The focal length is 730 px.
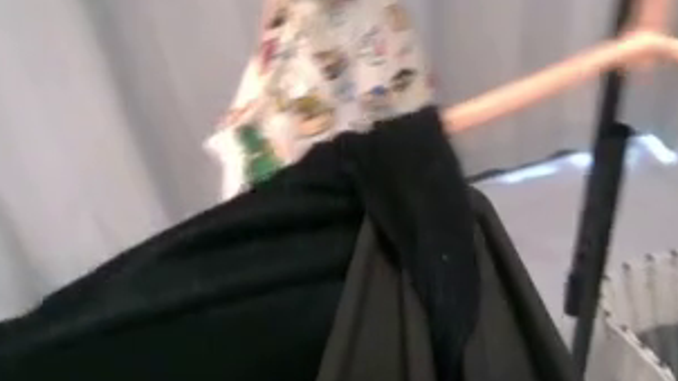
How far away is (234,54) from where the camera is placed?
1.36 meters

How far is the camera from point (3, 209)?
143.6 cm

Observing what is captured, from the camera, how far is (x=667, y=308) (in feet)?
3.38

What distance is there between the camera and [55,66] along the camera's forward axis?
1.28m

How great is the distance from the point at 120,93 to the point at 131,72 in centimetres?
4.7

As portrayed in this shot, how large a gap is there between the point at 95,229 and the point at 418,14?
0.79 metres

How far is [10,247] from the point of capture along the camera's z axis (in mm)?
1493

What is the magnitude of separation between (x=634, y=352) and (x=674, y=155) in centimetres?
104.5

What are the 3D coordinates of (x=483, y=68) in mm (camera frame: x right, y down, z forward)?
(314, -258, 1564)

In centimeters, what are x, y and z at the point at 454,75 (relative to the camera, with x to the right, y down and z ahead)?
(25.0, -24.2, 155.4)

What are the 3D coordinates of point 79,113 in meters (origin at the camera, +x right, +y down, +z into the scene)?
(-0.469, -0.138, 1.352)

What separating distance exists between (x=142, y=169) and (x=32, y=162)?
7.97 inches

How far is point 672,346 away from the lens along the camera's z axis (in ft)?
3.51

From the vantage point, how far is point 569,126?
175.0cm

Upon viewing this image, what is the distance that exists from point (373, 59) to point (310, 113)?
0.833 ft

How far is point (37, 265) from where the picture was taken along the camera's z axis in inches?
61.09

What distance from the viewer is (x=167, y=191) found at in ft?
5.01
